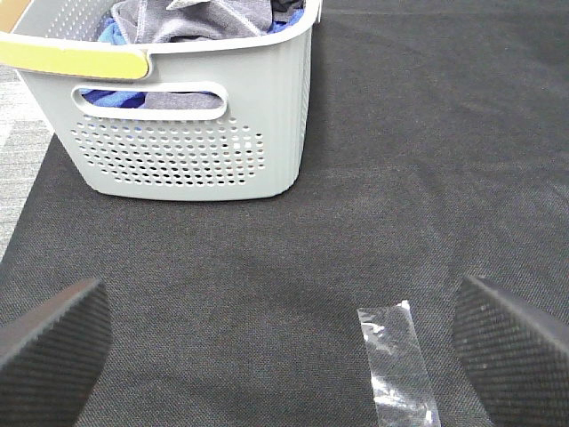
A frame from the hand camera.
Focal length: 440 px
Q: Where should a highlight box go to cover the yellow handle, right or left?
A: Left.
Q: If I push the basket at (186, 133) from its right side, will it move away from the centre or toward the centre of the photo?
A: Away from the centre.
